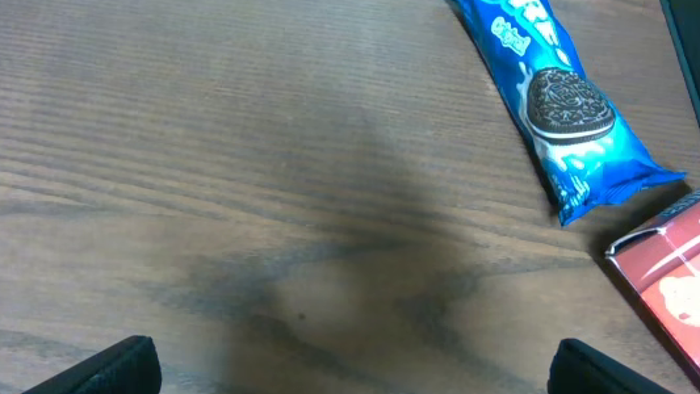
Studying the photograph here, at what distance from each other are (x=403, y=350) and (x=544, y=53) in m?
0.16

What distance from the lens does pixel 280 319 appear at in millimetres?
191

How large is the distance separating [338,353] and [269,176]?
0.10m

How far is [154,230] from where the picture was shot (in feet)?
0.68

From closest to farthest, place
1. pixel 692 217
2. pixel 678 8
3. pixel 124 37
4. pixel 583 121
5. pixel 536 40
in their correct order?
pixel 692 217 → pixel 583 121 → pixel 536 40 → pixel 124 37 → pixel 678 8

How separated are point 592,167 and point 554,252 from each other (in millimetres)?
45

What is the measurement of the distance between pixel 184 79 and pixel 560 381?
236mm

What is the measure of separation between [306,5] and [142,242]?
0.584 ft

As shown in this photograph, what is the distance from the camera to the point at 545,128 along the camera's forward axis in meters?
0.21

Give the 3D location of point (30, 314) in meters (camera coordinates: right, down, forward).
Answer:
(-0.141, 0.052, 0.186)

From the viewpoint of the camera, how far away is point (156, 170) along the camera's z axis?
0.722 feet

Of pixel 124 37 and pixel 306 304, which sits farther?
pixel 124 37

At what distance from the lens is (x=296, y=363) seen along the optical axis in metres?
0.18

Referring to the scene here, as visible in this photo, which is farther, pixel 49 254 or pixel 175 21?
pixel 175 21

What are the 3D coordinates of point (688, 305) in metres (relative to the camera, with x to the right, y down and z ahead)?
(0.138, 0.044, 0.170)

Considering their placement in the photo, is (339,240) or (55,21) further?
(55,21)

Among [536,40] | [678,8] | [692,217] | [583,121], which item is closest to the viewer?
[692,217]

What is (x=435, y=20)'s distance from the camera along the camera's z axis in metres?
0.28

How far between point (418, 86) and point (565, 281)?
134 millimetres

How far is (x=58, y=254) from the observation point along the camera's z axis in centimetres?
19.8

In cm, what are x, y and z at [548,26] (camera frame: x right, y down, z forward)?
(10.3, -8.8, 22.3)

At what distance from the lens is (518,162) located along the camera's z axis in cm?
23.5

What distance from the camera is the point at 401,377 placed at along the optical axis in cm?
18.3
